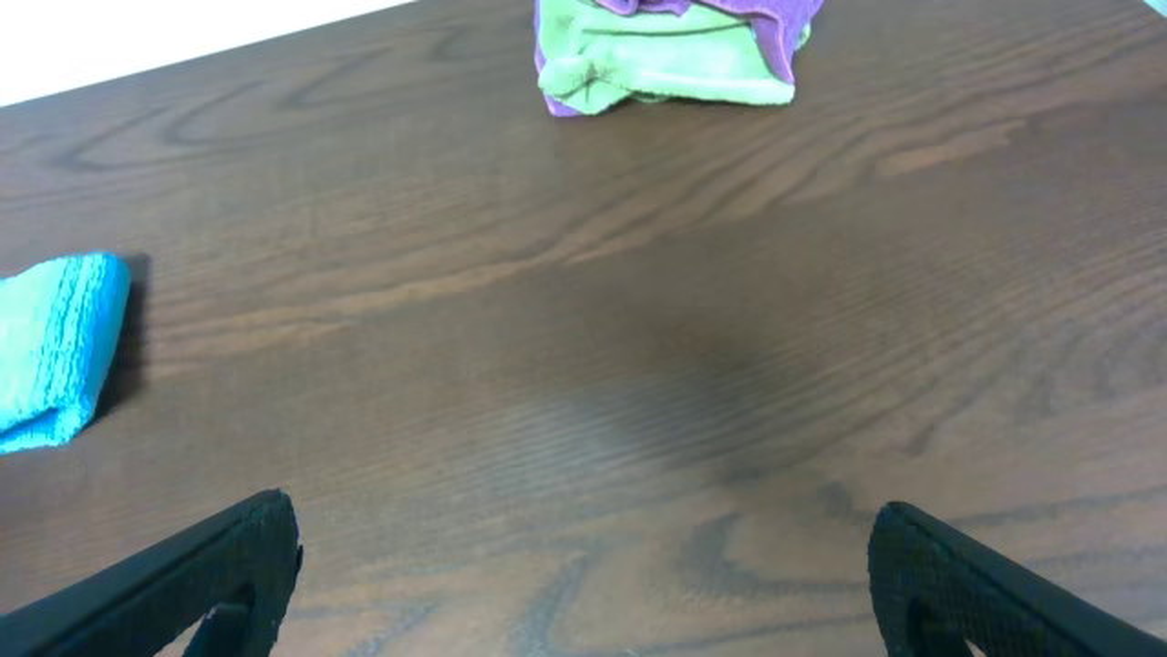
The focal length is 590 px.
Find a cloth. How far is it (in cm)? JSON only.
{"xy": [62, 300], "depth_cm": 37.4}
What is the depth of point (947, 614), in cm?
7.6
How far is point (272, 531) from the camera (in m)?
0.091
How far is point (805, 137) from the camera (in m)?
0.428
